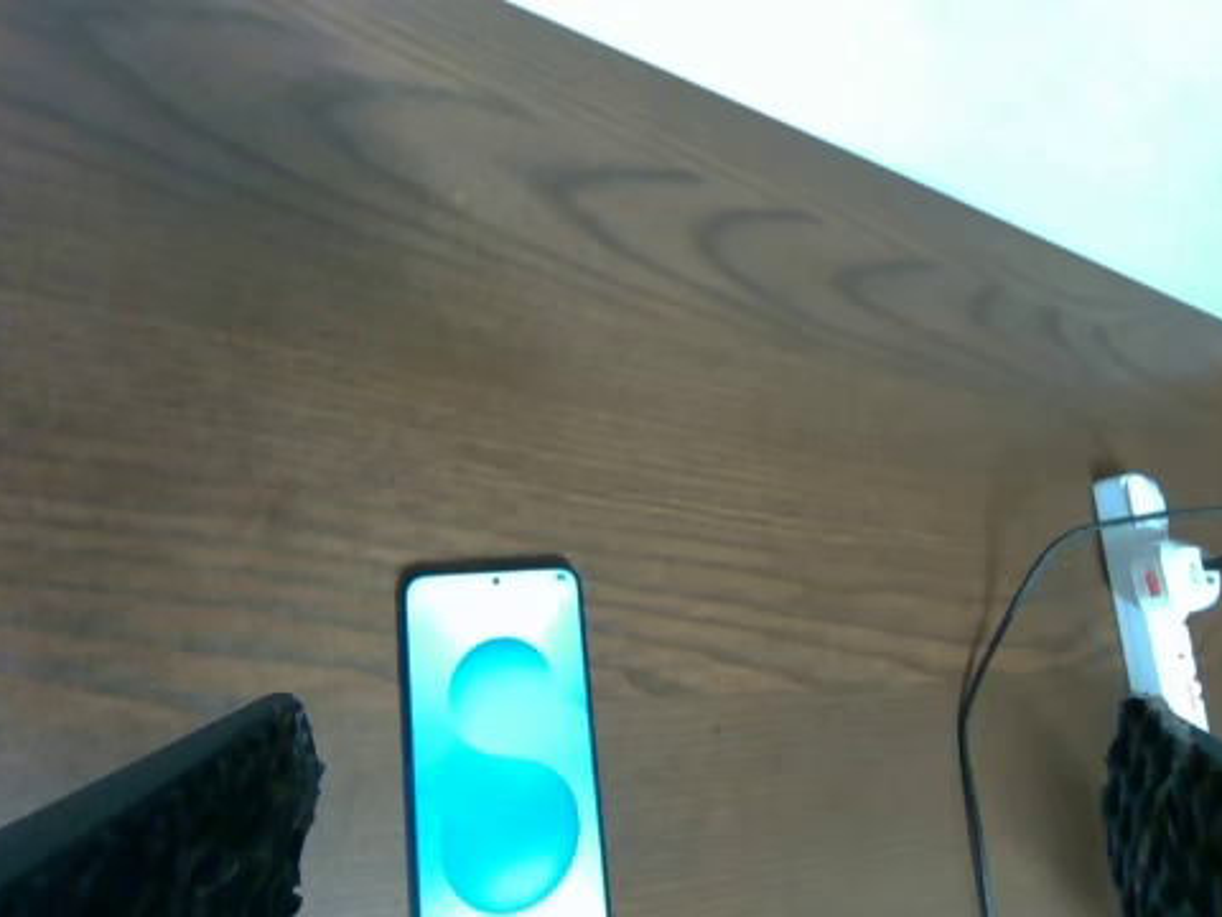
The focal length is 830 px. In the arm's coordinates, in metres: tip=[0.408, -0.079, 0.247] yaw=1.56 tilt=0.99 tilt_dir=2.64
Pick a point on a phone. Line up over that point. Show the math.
Phone: pixel (502, 790)
Where the gripper would land: (301, 769)
Error right in the picture ≈ 0.071 m
Error up in the picture ≈ -0.006 m
Picture right, in the arm's axes = (cos(yaw), sin(yaw)) = (cos(1.56), sin(1.56)) = (0.011, 1.000)
Picture up, in the arm's axes = (-sin(yaw), cos(yaw)) = (-1.000, 0.011)
Move = error right × picture right + error up × picture up = 0.071 × (0.011, 1.000) + (-0.006) × (-1.000, 0.011) = (0.007, 0.071) m
Target = tip + move = (0.408, -0.079) + (0.007, 0.071) = (0.415, -0.008) m
Distance to move = √(0.007² + 0.071²) = 0.071 m
Lined up before moving (within 0.02 m)? 0.071 ≥ 0.02, so no
